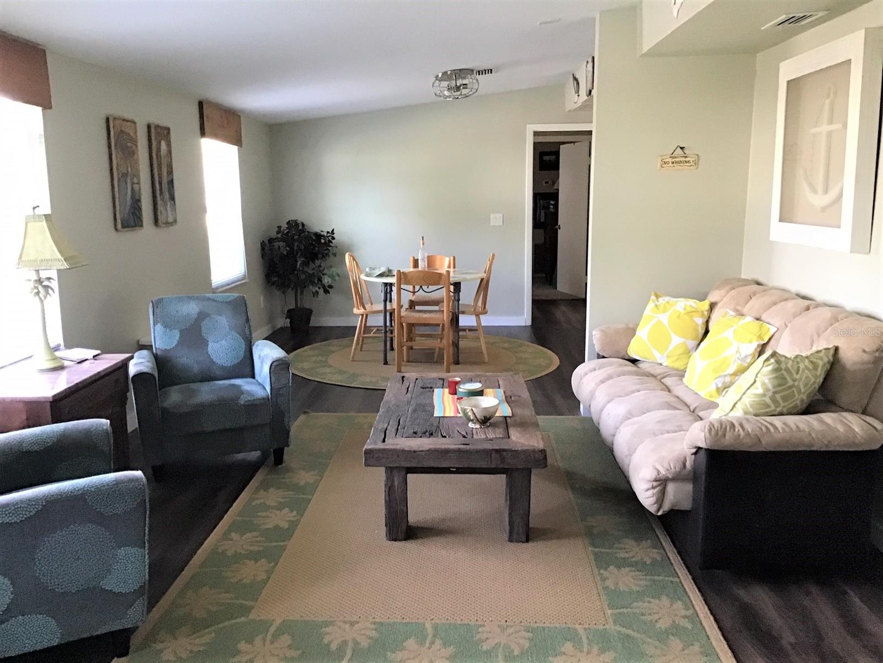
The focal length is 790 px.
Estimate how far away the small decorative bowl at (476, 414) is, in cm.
348.9
